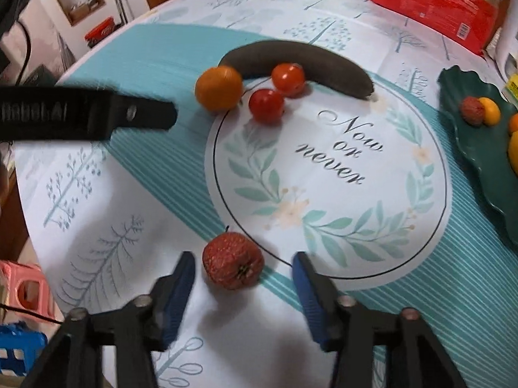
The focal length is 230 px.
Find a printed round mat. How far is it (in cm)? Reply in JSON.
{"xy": [329, 179], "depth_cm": 14.5}
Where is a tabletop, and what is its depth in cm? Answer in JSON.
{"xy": [175, 359], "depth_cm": 11.0}
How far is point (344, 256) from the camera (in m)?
0.124
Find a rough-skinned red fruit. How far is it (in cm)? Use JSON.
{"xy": [232, 265], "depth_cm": 10.5}
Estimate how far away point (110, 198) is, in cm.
16.4
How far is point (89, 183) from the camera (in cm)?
17.5
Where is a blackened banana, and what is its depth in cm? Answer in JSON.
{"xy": [299, 59], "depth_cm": 16.8}
